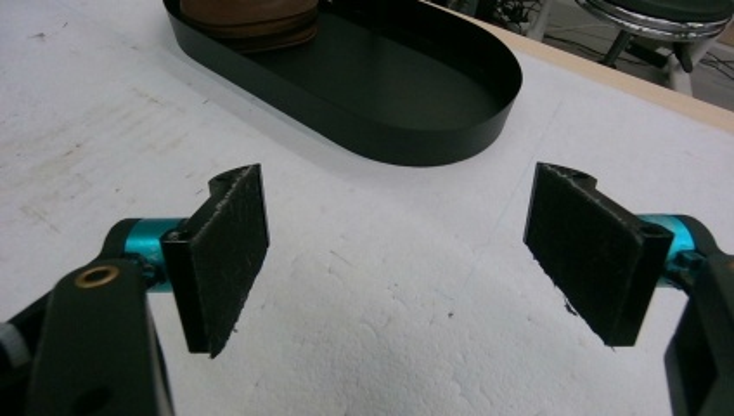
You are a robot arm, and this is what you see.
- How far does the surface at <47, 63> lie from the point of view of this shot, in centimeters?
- Close to 27.6 centimeters.
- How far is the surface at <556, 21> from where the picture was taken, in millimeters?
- The depth is 1814 millimeters.
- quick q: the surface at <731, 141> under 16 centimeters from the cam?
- No.
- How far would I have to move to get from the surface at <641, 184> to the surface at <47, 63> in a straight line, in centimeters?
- Just about 42.5 centimeters.
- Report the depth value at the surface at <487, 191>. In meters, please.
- That's 0.228 meters.
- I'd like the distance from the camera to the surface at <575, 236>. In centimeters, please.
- The camera is 9.2 centimeters from the surface at <575, 236>.
